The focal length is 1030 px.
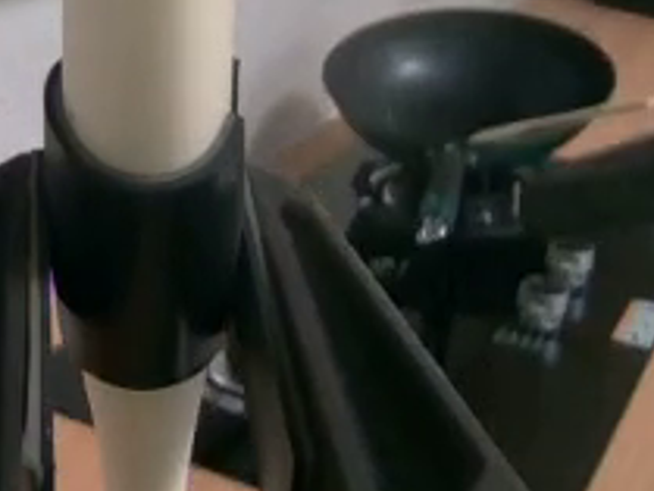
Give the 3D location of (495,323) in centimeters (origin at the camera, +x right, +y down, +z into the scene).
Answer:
(11.8, 5.8, 81.1)

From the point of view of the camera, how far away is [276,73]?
40.57 inches

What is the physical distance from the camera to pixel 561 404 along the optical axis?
2.415 ft

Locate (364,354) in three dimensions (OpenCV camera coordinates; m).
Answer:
(0.003, 0.009, 0.087)

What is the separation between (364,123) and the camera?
92.2 cm

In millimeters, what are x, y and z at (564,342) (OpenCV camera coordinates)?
(162, 69, 791)

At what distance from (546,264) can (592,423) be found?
0.15m

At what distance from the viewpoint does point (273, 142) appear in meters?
1.06

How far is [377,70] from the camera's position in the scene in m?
1.01

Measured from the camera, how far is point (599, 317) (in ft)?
2.69

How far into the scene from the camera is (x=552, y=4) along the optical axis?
155.1cm

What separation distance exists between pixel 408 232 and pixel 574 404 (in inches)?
7.28

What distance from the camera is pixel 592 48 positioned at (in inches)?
38.77

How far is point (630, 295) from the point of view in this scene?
33.61 inches
